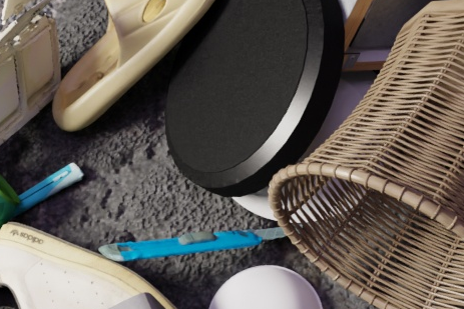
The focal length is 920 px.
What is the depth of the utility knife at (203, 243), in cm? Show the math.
Edges: (100, 253), (284, 233)
Physical size across the view: about 17.0 cm
Size in the image = sqrt((284 - 100)^2 + (253 - 233)^2) = 185 px
Distance from the camera = focal length * physical size / size in the image = 920 * 17.0 / 185 = 84.5 cm
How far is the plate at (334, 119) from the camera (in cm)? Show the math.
Edges: (374, 74), (251, 212)
Physical size across the view: about 18.2 cm
Size in the image = sqrt((374 - 251)^2 + (212 - 74)^2) = 185 px
Distance from the camera = focal length * physical size / size in the image = 920 * 18.2 / 185 = 90.5 cm
